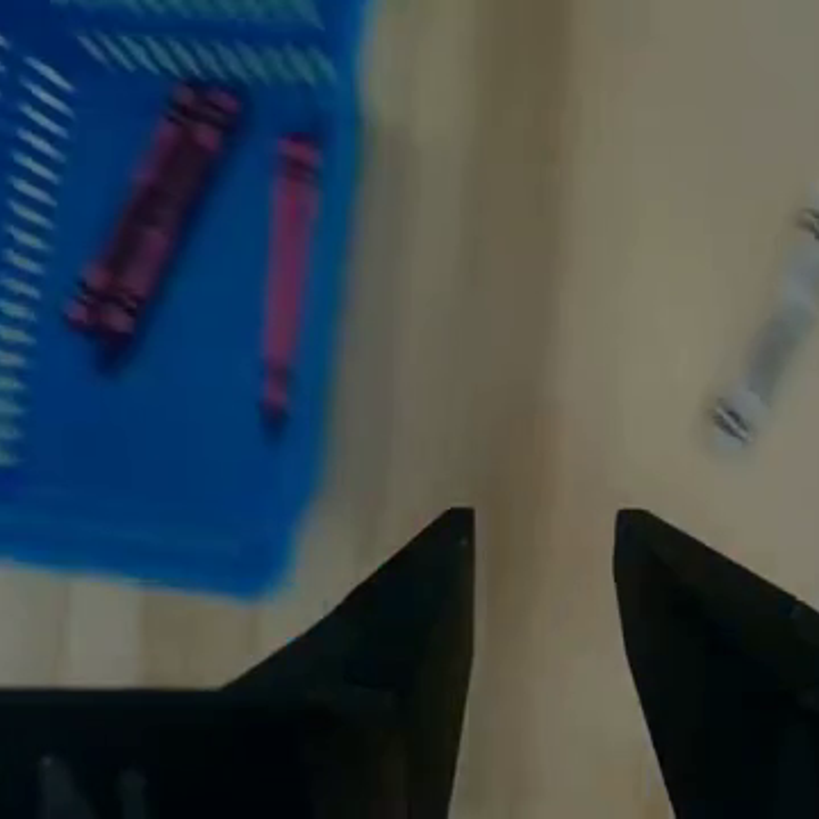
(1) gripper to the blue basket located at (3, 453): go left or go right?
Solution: Left
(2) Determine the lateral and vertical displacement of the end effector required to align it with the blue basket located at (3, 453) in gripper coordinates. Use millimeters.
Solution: 151 mm left and 27 mm down
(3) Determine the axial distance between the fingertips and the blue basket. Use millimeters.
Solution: 97 mm
